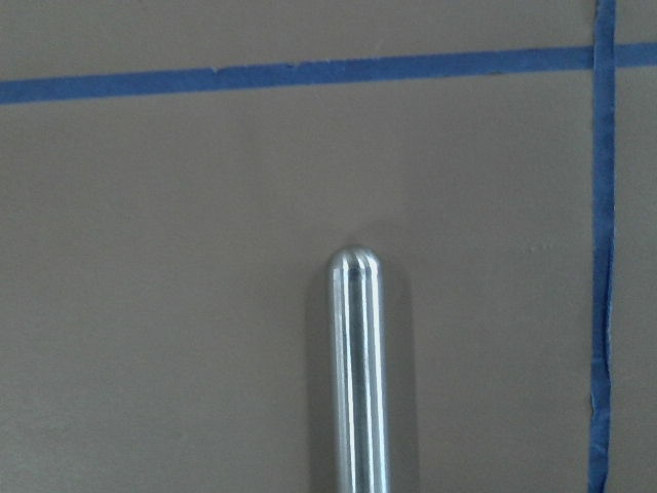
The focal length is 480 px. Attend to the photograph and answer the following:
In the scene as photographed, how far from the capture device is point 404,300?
0.216 m

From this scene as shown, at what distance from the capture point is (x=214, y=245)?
0.211 meters

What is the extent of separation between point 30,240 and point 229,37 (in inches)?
4.87

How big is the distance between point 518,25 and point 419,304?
0.419 ft

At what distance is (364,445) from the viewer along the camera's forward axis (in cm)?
20.7

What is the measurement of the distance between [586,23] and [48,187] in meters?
0.242

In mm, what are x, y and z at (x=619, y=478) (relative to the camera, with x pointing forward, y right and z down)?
(230, 141, 111)

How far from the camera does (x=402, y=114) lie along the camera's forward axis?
20.6 centimetres

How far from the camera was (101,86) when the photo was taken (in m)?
0.202

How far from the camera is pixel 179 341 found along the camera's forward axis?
0.216 metres

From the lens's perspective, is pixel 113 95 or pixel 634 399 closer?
pixel 113 95

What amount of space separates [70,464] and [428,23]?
0.257 meters

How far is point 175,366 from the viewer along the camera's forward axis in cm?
21.8

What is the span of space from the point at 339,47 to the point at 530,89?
84 mm

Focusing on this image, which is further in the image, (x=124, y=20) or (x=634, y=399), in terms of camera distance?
(x=634, y=399)

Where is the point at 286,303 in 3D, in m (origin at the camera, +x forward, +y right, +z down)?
(0.215, -0.019, 0.024)

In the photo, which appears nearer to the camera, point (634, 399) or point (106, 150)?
point (106, 150)

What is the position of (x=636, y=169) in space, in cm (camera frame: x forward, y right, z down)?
(21.2, 13.7, -3.5)

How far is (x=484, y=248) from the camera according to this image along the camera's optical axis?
21.4 centimetres

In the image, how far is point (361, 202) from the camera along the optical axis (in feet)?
0.690

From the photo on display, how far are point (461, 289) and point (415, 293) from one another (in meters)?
0.021
